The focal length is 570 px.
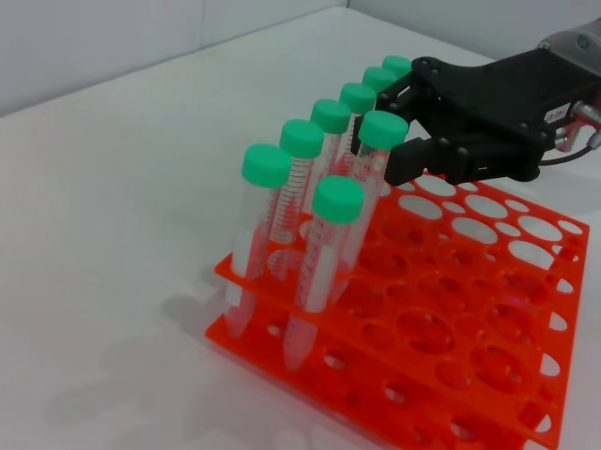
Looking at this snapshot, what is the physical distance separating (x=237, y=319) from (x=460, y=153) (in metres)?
0.138

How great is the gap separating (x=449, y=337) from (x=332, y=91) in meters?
0.403

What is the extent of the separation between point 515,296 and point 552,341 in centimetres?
4.4

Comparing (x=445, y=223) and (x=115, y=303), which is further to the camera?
(x=445, y=223)

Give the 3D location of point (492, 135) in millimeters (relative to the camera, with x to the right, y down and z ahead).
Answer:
(100, -47, 289)

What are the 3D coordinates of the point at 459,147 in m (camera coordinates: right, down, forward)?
(0.080, -0.039, 0.278)

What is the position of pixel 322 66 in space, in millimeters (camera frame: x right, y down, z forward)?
(34, -193, 683)

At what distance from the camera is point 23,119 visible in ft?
1.463

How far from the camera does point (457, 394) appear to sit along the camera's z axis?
24.3 centimetres

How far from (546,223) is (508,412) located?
272mm

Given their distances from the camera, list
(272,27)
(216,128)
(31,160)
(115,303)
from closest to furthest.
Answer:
(115,303) → (31,160) → (216,128) → (272,27)

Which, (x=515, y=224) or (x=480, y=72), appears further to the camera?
(x=515, y=224)

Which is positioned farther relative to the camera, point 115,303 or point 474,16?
point 474,16

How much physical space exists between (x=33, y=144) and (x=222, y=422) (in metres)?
0.265

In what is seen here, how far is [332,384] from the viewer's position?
290mm

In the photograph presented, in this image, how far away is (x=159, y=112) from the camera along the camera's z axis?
0.502 metres

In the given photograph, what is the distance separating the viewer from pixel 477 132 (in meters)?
0.292

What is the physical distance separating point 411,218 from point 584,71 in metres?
0.126

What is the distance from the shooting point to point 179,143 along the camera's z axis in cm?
46.6

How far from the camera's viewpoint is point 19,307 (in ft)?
0.983

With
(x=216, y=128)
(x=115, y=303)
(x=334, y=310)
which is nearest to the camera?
(x=334, y=310)

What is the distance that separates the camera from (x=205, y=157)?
45.8 cm

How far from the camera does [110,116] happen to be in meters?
0.477
